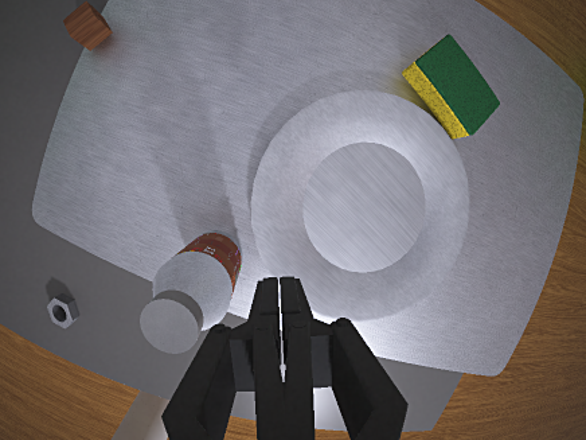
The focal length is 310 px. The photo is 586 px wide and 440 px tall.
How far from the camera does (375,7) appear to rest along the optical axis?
26.5 centimetres

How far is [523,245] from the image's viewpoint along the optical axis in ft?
1.020

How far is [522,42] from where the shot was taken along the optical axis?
281mm

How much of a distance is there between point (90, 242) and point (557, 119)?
0.578m

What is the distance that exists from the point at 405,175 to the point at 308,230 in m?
0.106

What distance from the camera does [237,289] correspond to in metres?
0.288

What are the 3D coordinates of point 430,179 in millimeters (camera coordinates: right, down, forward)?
(134, -38, 283)

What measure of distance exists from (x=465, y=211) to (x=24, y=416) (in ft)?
6.409

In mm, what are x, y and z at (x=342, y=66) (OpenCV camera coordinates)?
(48, -144, 270)

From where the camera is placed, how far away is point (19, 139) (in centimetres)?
24.9

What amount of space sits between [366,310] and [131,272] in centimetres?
23.1

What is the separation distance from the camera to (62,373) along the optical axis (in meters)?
0.936

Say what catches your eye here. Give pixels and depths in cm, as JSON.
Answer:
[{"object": "block", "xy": [88, 26], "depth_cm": 21.0}, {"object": "nut", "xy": [59, 314], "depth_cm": 27.0}, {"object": "sponge", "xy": [452, 88], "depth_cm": 24.3}, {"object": "bottle", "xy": [192, 284], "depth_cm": 15.9}, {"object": "plate", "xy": [360, 205], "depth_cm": 28.3}]

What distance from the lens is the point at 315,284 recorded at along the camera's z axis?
0.280 m

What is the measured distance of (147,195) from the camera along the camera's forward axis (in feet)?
0.887
